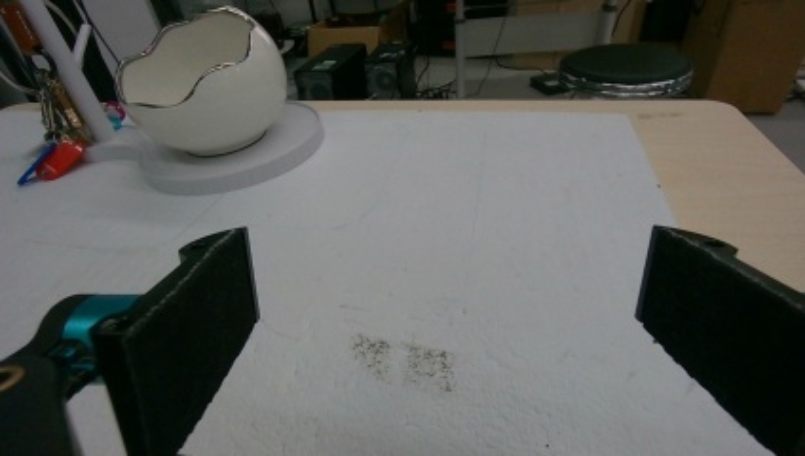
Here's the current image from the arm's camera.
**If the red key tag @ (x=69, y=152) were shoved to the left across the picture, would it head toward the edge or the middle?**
the edge

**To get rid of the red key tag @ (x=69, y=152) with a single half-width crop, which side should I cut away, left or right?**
left

